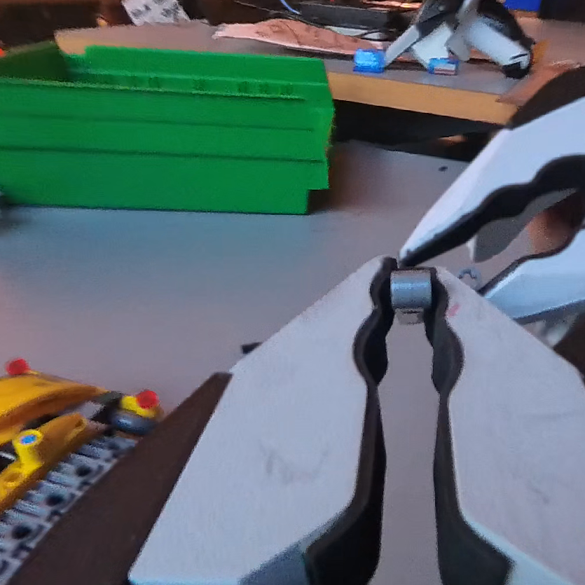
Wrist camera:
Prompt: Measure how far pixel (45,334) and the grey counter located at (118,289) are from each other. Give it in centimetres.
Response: roughly 5.9 centimeters

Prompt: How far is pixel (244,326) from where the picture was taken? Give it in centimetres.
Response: roughly 36.3 centimeters

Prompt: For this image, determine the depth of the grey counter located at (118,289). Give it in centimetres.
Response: roughly 41.0 centimeters

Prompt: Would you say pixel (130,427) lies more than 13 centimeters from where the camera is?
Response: yes

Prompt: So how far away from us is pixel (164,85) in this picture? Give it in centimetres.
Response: roughly 66.6 centimeters

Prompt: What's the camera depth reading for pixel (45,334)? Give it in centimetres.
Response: roughly 36.5 centimeters

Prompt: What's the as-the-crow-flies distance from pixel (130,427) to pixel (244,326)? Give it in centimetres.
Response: roughly 13.6 centimeters

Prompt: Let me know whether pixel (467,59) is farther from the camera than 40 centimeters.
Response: yes

